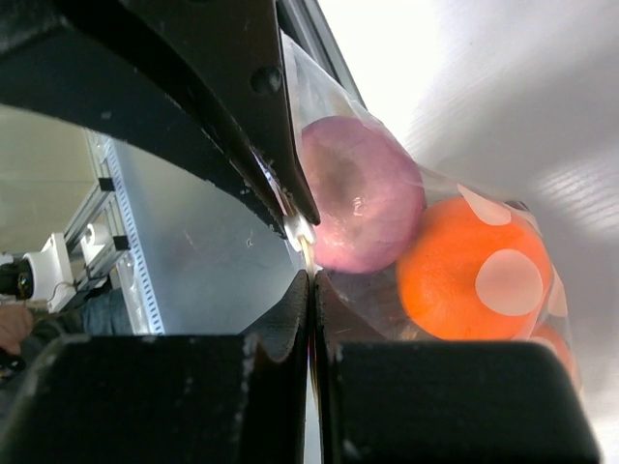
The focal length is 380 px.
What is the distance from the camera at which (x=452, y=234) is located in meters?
0.186

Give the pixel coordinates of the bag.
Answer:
(334, 97)

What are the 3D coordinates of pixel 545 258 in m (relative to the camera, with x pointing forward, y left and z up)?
(0.185, -0.114, -0.012)

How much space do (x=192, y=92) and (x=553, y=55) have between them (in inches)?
10.74

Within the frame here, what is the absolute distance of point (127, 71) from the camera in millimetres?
70

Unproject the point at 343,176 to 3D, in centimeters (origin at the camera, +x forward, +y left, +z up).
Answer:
(17.4, -1.4, 2.7)

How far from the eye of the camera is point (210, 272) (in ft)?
1.760

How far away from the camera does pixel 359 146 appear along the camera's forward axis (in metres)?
0.177

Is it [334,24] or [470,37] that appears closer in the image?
[470,37]

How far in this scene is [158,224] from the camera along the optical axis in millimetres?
622

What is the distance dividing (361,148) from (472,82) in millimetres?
175

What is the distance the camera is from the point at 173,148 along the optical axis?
0.328ft

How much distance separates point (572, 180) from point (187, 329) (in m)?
0.533

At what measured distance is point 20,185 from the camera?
4.779 feet

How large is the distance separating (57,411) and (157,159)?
640 millimetres

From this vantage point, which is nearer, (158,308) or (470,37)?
(470,37)

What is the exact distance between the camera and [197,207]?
545mm

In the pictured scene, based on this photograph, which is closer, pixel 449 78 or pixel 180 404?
pixel 180 404
